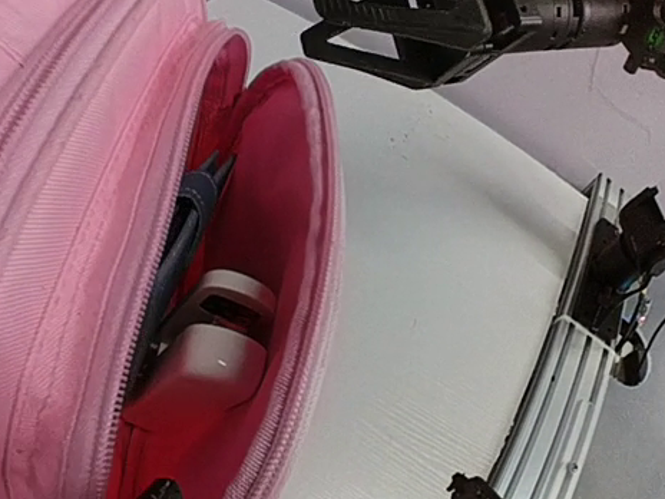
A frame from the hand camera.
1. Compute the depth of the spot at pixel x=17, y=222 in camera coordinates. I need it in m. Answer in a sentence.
The distance from the camera to the spot at pixel x=17, y=222 is 0.08 m.
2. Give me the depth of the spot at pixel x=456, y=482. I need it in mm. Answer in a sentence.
The spot at pixel x=456, y=482 appears at a camera distance of 426 mm.
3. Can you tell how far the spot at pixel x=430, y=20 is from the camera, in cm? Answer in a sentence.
In camera coordinates, the spot at pixel x=430, y=20 has a depth of 20 cm.
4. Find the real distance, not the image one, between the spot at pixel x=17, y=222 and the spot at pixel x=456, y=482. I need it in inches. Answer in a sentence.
The direct distance between the spot at pixel x=17, y=222 and the spot at pixel x=456, y=482 works out to 18 in.
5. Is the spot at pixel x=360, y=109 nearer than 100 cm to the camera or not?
Yes.
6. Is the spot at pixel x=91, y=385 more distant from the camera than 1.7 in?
Yes.
